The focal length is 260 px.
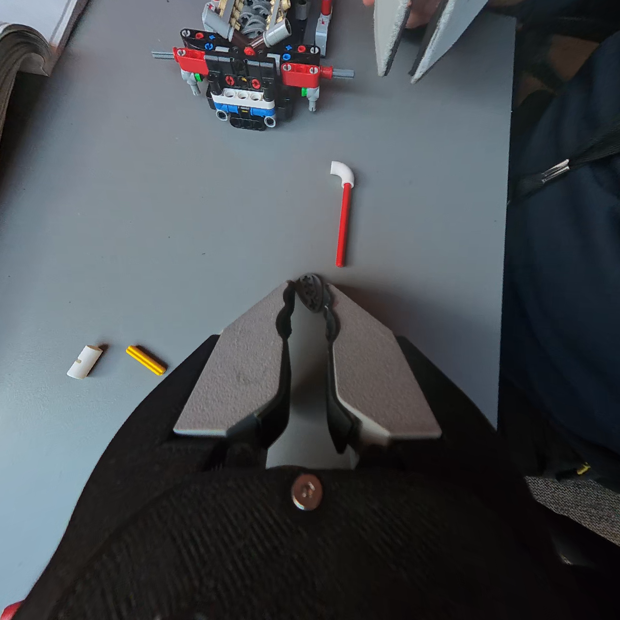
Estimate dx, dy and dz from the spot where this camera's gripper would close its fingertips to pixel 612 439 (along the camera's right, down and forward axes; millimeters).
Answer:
(216, 107, 33)

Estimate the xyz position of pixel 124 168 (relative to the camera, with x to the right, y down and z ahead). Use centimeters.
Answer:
(-12.0, -9.2, 16.9)

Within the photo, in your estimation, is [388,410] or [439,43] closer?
[388,410]

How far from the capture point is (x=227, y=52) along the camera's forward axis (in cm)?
14.8

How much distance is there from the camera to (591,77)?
0.604 ft

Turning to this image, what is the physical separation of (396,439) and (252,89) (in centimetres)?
20.3

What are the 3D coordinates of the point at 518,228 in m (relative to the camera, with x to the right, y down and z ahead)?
(0.163, -0.063, 0.203)

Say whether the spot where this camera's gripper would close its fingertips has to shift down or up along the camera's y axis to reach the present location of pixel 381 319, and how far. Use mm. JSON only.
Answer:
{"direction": "down", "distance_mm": 21}

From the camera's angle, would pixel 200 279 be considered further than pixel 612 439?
No

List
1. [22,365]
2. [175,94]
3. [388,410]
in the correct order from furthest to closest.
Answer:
[175,94] → [22,365] → [388,410]

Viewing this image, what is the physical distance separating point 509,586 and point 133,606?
56 millimetres

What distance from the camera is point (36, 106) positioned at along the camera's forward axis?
0.18 m

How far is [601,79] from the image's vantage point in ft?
0.58

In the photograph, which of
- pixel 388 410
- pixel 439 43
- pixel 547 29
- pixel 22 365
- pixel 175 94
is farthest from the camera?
pixel 547 29

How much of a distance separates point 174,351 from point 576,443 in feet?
1.05

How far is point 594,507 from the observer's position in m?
0.75

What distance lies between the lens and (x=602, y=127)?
6.62 inches

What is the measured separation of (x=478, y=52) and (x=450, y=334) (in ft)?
0.75

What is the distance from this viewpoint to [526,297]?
0.20m

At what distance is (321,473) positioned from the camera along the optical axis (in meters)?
0.05

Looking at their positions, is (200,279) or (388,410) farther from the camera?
(200,279)

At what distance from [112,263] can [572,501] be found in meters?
1.21

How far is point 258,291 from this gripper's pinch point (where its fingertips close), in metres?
0.03

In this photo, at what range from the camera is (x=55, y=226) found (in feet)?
0.52

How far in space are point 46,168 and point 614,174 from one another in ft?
1.17

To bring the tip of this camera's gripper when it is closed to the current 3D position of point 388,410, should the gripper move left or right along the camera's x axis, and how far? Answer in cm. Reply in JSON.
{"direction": "right", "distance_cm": 2.1}

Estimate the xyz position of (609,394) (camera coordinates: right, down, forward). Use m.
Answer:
(0.198, 0.056, 0.172)
